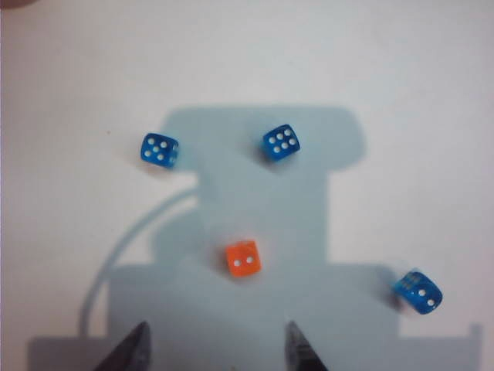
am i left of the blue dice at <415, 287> Yes
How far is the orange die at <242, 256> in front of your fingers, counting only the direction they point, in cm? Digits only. 3.8
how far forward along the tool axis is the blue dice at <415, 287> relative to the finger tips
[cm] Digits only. 3.3
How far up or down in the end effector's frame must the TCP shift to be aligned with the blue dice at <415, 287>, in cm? down 2.2
